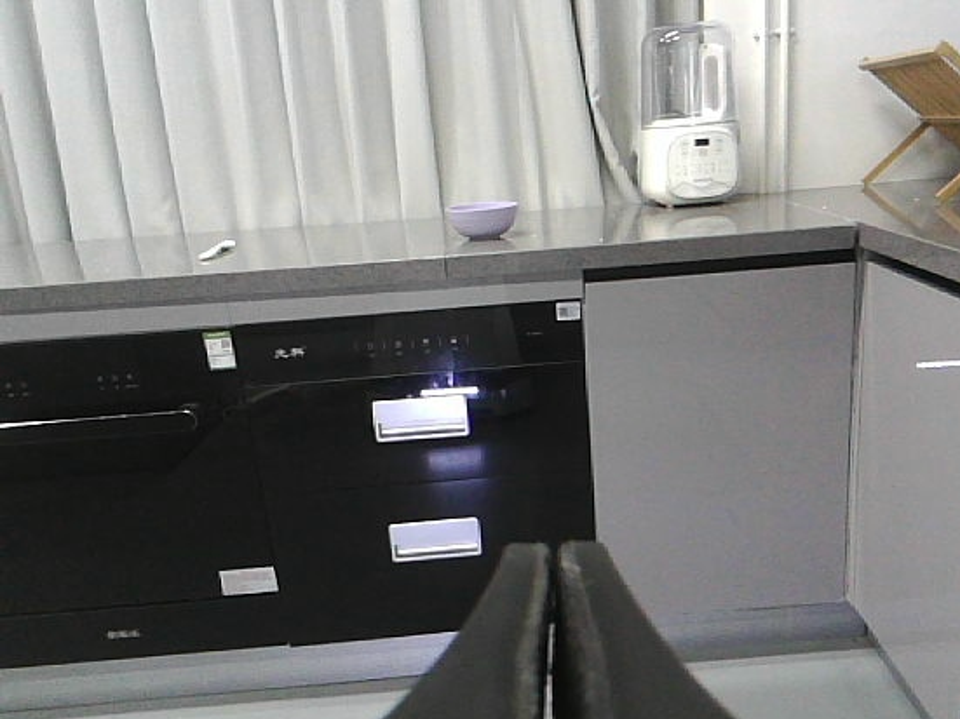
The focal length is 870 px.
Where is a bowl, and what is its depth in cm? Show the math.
Pixel: (483, 220)
Edges: (451, 223), (515, 219)
Apparent size = sqrt((515 - 451)^2 + (223 - 219)^2) = 64 px
Actual size: about 11.5 cm
Depth = focal length * actual size / apparent size = 870 * 11.5 / 64 = 156.3 cm
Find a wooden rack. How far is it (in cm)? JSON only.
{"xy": [950, 96], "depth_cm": 165.9}
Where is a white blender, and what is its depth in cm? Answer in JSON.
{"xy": [689, 119], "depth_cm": 181.6}
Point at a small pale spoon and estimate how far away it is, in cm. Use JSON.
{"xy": [218, 249], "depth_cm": 163.9}
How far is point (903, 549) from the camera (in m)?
1.37
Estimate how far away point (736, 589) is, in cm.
165.5
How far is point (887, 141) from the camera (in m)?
2.00
